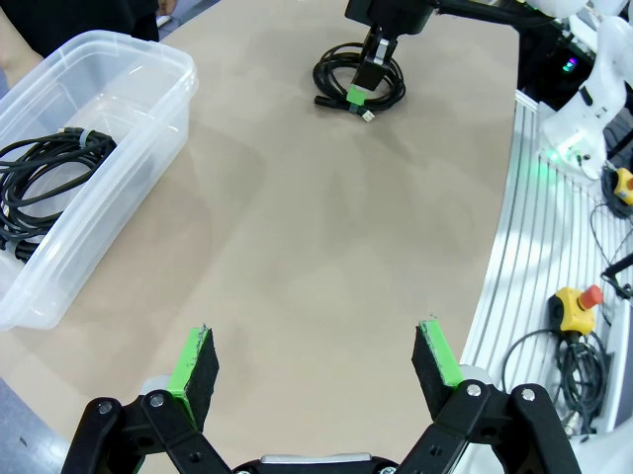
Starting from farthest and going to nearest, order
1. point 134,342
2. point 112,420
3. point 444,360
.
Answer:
point 134,342 > point 444,360 > point 112,420

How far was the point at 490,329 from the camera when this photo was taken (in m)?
0.540

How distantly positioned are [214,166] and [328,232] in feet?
0.515

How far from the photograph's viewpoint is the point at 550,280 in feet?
1.987

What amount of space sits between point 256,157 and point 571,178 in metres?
0.793

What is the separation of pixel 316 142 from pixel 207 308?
24.6cm

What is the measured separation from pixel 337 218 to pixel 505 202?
44.9 cm

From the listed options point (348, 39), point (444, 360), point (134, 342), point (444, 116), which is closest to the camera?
point (444, 360)

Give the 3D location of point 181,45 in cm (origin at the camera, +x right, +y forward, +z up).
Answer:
(-21.7, 49.2, 32.0)

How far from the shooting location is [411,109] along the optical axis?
508mm

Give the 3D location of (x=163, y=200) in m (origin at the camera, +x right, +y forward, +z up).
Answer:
(-0.171, 0.378, 0.047)

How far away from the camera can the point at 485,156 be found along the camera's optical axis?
0.497m

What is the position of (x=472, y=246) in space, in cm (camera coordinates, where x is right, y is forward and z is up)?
(19.8, 42.4, -0.4)

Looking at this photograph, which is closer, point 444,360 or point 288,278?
point 444,360

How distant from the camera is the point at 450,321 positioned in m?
0.377

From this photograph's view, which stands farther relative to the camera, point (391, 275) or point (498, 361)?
point (498, 361)

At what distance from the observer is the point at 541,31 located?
4.323 feet

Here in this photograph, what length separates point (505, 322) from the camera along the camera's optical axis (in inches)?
21.70

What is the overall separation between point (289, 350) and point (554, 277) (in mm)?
579

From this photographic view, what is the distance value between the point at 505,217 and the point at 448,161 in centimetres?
26.2

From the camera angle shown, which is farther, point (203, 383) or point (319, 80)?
point (319, 80)

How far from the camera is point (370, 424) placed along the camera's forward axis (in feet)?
1.043

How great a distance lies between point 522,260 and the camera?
24.06 inches
